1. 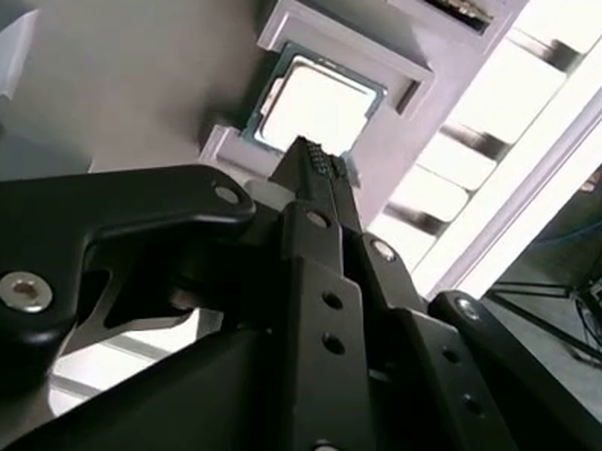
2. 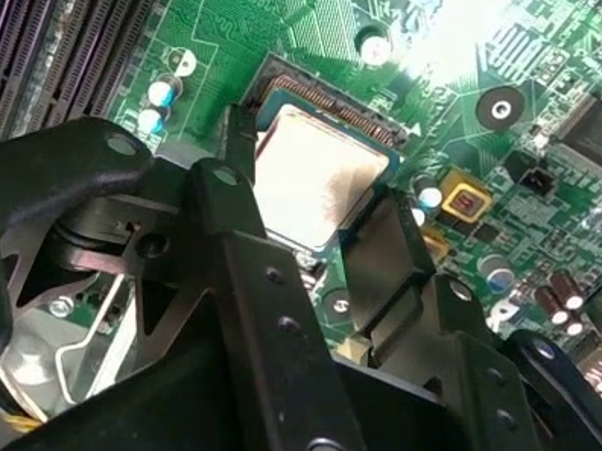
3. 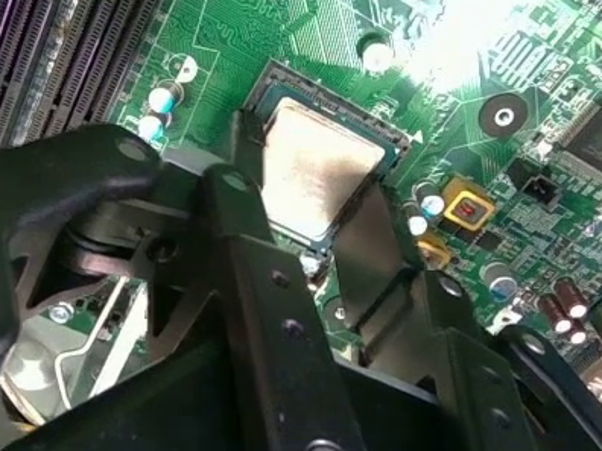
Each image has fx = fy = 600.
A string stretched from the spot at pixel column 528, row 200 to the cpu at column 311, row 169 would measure 6.2cm.
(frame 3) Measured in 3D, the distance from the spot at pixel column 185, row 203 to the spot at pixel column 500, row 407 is 6.4cm.
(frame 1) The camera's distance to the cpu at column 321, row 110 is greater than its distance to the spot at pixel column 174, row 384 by 12.6cm.
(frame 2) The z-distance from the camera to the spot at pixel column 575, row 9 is 14.5cm.
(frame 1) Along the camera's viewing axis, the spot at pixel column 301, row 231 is 11.3cm out.
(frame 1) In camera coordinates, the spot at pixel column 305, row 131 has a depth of 20.4cm.
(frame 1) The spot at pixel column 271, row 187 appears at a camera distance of 14.1cm.
